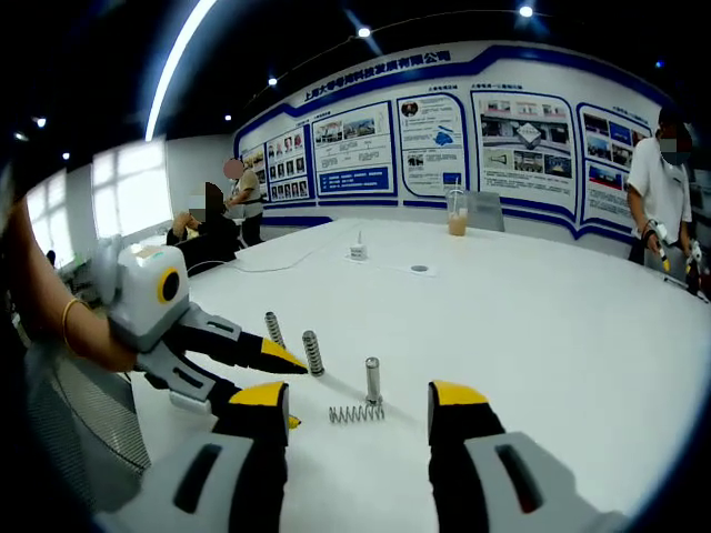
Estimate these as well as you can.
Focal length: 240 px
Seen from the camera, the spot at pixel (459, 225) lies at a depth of 0.800m.
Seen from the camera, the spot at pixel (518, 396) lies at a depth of 0.181m.
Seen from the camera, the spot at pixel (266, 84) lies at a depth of 2.659m.
